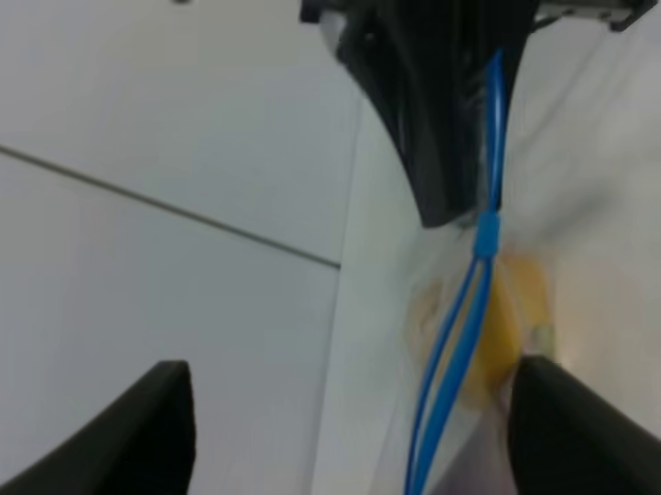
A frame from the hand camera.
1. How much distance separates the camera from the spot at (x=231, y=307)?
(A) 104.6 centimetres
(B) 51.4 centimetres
B
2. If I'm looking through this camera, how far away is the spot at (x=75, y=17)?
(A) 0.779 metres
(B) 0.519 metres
B
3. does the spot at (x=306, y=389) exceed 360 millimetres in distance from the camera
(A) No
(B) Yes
B
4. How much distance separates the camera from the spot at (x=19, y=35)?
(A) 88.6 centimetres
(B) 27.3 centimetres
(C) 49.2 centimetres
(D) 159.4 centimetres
C
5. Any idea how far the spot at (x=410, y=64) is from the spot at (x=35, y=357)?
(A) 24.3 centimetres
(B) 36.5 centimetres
B
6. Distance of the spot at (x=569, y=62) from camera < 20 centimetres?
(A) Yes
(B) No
B
